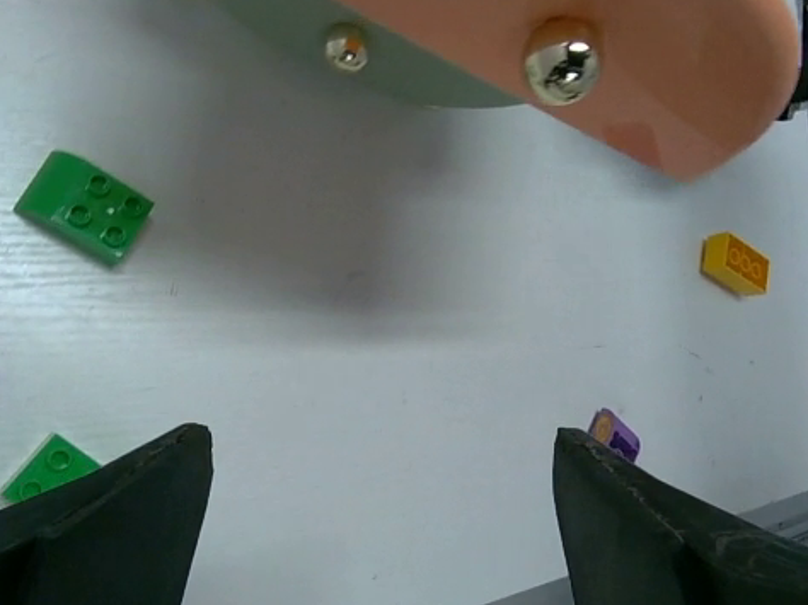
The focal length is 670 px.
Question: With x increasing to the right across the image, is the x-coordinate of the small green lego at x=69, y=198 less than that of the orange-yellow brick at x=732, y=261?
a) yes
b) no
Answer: a) yes

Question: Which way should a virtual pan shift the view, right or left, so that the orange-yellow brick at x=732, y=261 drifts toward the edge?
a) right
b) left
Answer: b) left

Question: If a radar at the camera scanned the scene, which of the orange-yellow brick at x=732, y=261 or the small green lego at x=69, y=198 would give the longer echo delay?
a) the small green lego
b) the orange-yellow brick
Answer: b) the orange-yellow brick

